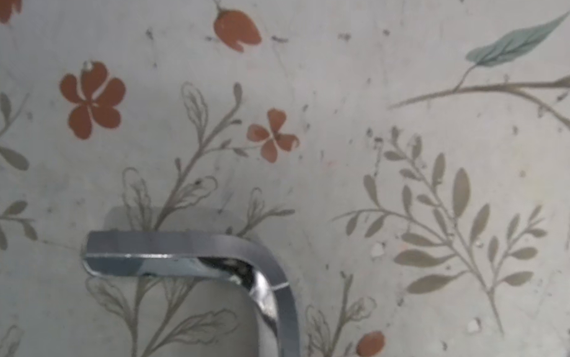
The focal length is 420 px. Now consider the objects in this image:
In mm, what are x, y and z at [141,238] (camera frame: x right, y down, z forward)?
(-34, 14, 99)

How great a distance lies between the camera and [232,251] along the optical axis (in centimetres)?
9.7

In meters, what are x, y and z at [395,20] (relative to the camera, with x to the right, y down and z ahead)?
(0.028, -0.037, 0.113)

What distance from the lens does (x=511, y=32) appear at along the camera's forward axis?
0.113 metres

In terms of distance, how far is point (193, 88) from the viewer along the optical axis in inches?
4.28

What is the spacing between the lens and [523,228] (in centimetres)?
10.8

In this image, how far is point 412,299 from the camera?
0.345 feet

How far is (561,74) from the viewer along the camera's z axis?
113mm

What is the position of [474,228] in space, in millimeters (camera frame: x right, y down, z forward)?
(49, 13, 108)

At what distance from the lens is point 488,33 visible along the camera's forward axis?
0.371ft

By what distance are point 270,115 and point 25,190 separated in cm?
6.4

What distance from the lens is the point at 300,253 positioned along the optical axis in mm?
105

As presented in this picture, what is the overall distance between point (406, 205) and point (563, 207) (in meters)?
0.042

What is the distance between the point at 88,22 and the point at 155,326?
2.87 inches

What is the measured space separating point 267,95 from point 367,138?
0.027 metres

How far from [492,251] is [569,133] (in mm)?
35

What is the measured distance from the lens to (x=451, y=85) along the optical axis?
111mm

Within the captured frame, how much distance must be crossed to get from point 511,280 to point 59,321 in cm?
11.6
